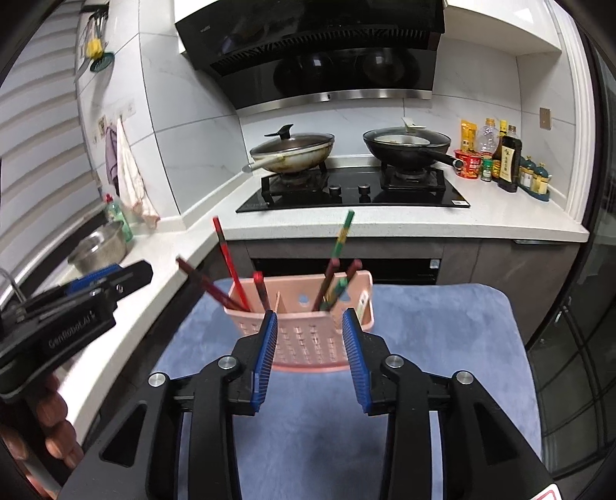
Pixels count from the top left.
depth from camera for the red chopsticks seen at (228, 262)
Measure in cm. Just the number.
31.6

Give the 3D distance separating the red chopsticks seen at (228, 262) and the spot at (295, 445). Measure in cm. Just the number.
27.4

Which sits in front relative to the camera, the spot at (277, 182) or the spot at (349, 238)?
spot at (349, 238)

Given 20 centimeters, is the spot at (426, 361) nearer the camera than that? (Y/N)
N.

